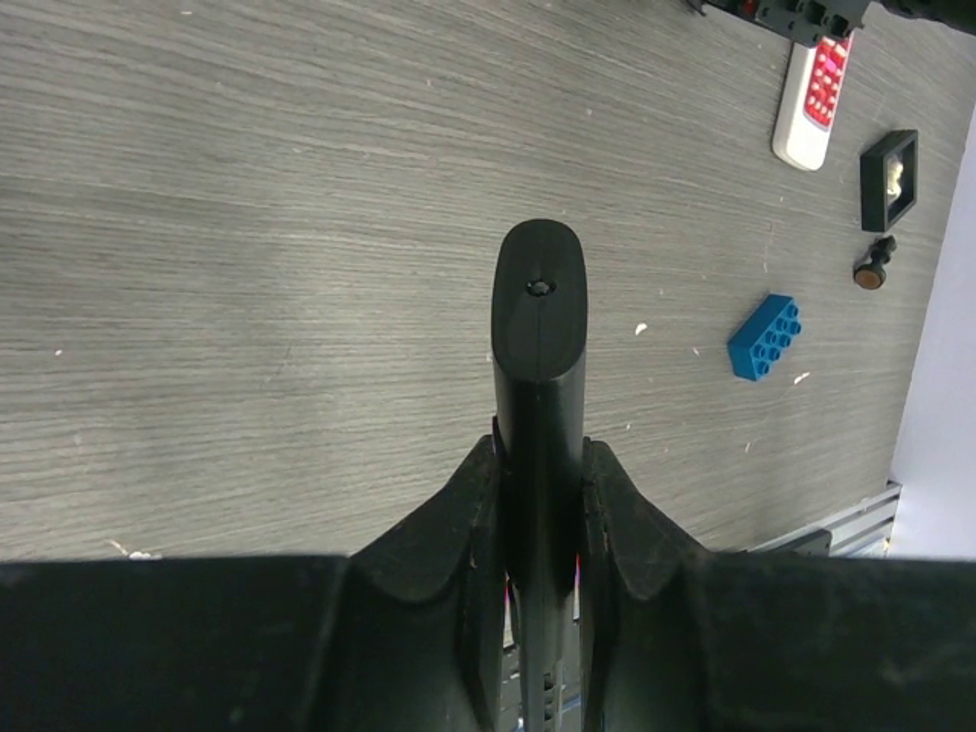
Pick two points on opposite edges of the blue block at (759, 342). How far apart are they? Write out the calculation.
True size ≈ 7.0 cm
Endpoints: (735, 372), (793, 302)
Size in pixels = √((793 − 735)² + (372 − 302)²) = 91 px
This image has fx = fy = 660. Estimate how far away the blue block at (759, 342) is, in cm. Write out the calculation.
Depth = focal length × true size ÷ size in pixels = 660 × 7.0 ÷ 91 = 50.8 cm
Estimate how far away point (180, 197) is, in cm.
22.3
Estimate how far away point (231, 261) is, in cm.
23.9
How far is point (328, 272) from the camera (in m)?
0.264
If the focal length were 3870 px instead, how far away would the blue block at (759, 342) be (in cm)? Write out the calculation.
Depth = focal length × true size ÷ size in pixels = 3870 × 7.0 ÷ 91 = 297.7 cm
